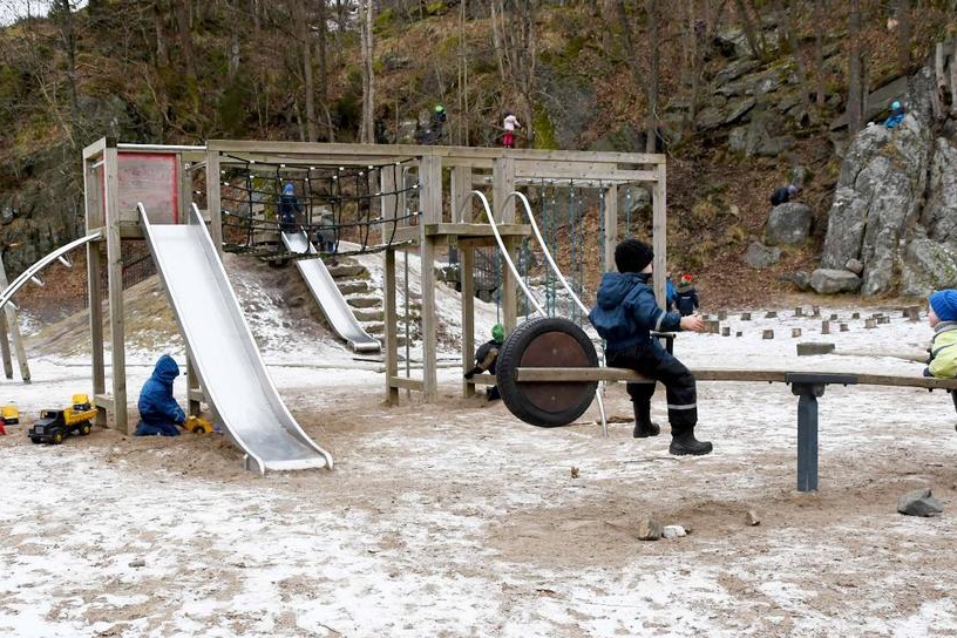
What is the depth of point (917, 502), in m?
5.836
